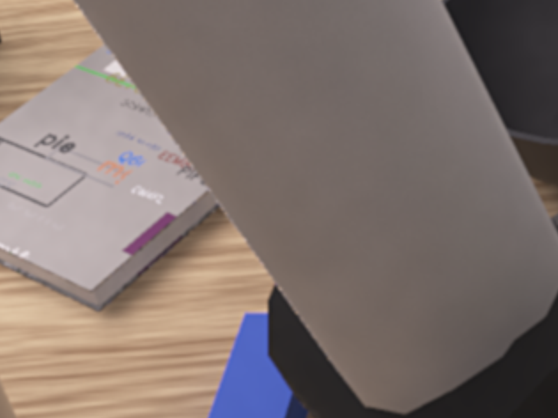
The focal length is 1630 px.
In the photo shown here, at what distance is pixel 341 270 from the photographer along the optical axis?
0.36 metres

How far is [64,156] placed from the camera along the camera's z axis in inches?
28.28

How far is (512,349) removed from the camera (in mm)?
383

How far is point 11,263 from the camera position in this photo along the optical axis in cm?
68.4

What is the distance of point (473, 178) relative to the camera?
1.163ft

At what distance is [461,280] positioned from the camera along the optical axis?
1.195 feet
